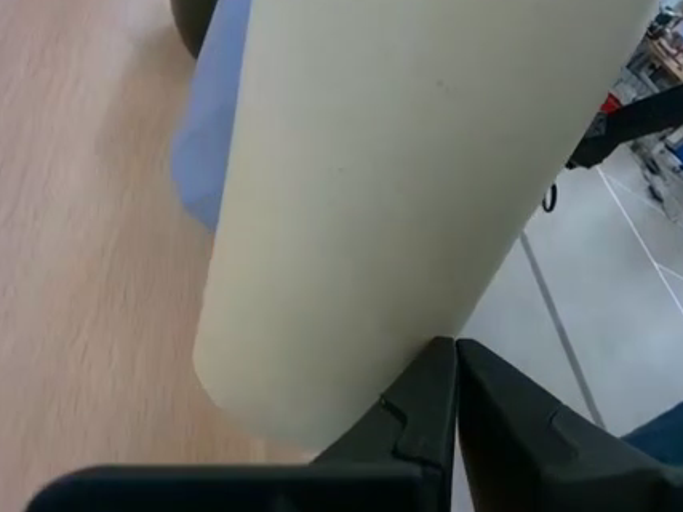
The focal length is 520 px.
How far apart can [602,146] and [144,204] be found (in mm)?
669

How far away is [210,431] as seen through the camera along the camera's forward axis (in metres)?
0.156

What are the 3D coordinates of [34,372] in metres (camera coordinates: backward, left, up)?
(-0.143, 0.078, -0.030)

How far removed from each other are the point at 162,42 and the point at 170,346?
0.173 metres

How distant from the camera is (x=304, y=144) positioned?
92 millimetres

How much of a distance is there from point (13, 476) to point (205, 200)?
0.365 ft

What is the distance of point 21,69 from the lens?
0.213m

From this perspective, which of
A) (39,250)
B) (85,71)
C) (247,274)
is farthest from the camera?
(85,71)

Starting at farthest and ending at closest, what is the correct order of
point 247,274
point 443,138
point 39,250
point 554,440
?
point 39,250 → point 247,274 → point 443,138 → point 554,440

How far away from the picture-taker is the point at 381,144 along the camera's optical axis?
0.086 meters

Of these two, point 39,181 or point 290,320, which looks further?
point 39,181

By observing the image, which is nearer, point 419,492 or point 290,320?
point 419,492

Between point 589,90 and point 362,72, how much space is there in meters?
0.037

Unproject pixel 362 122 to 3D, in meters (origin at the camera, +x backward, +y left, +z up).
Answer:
(-0.085, -0.004, 0.022)

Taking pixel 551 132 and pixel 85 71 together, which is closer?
pixel 551 132

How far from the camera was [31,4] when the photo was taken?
0.782 feet

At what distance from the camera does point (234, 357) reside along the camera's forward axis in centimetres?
12.8

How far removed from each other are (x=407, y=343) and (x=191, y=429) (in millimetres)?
78

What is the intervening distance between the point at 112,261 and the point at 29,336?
0.118 ft

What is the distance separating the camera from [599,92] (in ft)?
0.273

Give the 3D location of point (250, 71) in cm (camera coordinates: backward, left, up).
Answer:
(-9.9, 1.6, 3.4)

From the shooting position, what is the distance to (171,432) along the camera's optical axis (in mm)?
150

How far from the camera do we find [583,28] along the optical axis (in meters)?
0.073
